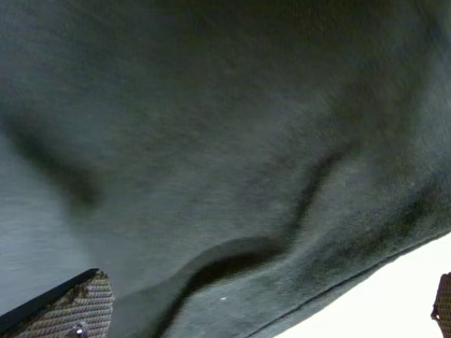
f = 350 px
With respect to the gripper tips, the lateral displacement of the black fabric located at <220, 131> is 15 mm to the left.
Ignoring sideways offset, the black fabric located at <220, 131> is ahead of the fingertips along the tool axis by 22 mm.
Measured in the wrist cam image, the black fabric located at <220, 131>'s vertical distance from the end effector's aim line is 37 mm up.
